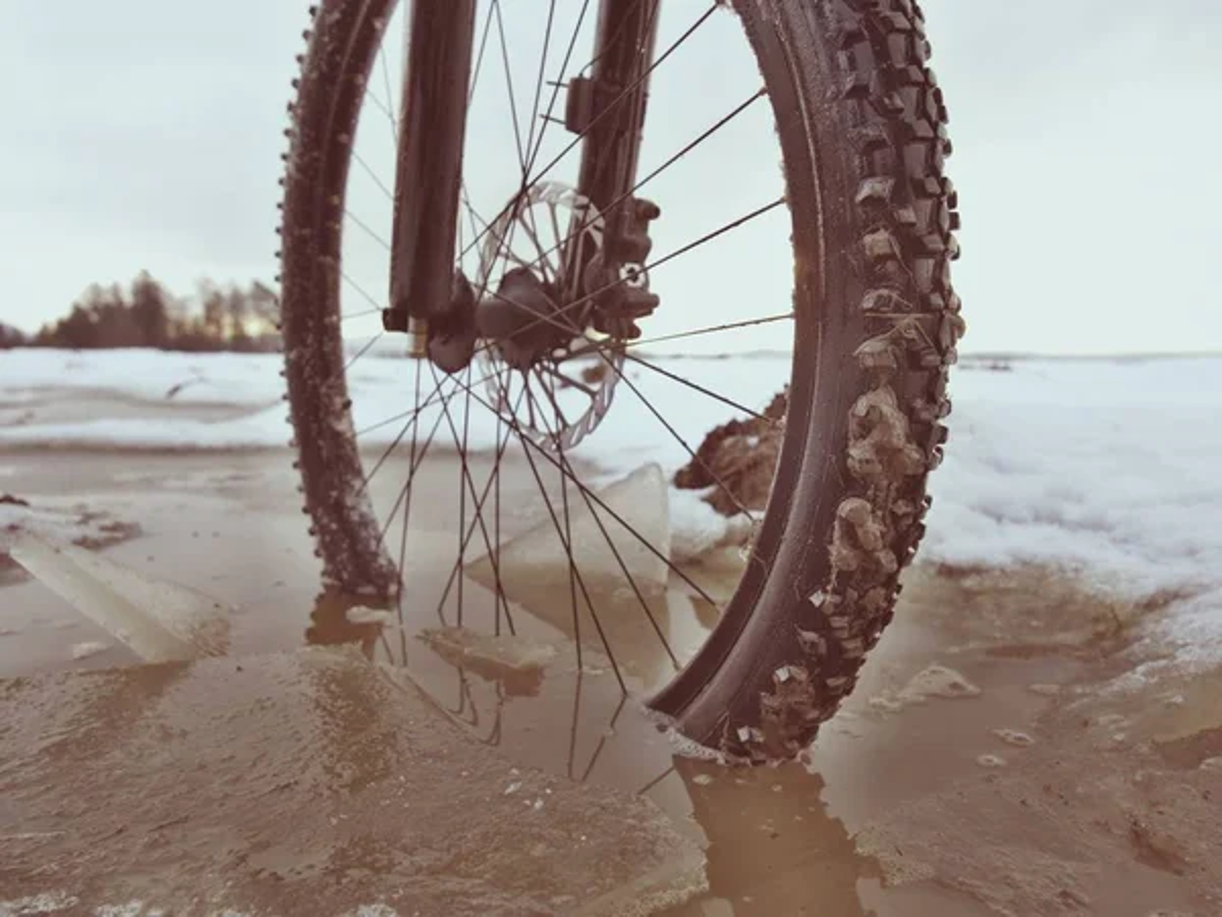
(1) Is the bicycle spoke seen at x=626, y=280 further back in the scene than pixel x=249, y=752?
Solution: yes
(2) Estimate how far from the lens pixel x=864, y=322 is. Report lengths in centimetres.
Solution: about 47.6 centimetres
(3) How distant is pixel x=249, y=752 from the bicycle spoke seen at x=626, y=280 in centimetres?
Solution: about 32.2 centimetres
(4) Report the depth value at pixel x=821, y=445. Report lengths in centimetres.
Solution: about 49.0 centimetres
